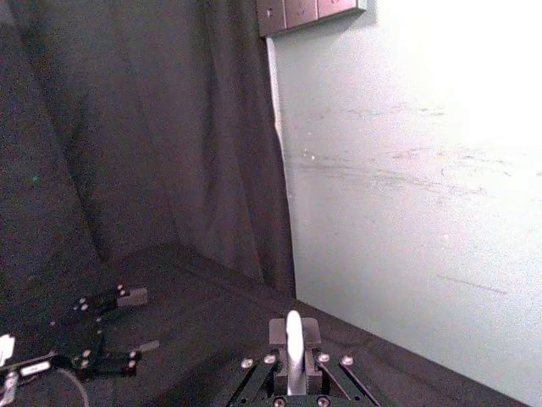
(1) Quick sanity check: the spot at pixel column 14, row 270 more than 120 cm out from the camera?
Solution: No
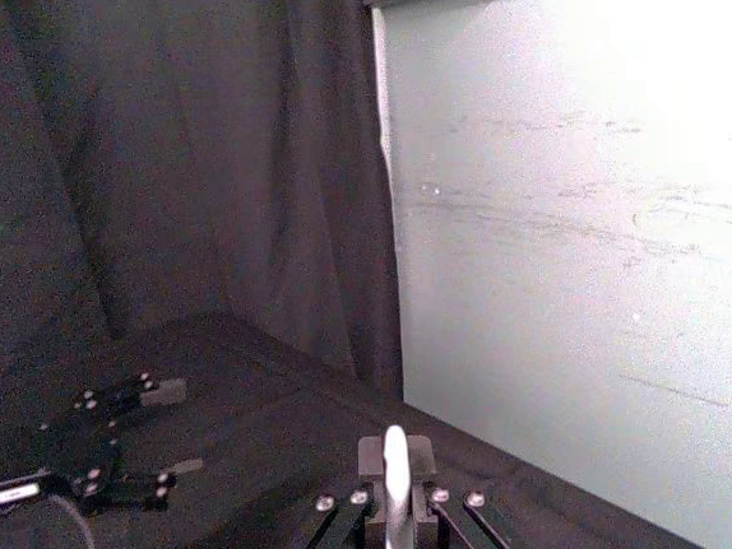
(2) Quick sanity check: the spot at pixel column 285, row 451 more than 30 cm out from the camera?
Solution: Yes
